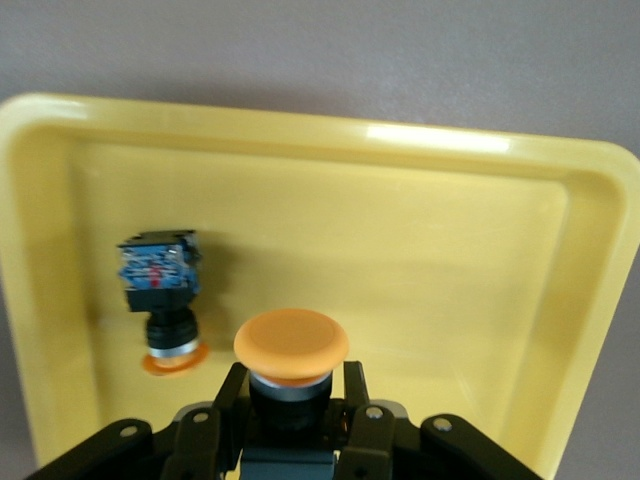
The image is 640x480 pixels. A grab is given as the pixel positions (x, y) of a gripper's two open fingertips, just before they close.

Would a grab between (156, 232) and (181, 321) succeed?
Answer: No

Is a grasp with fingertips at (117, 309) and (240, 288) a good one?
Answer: Yes

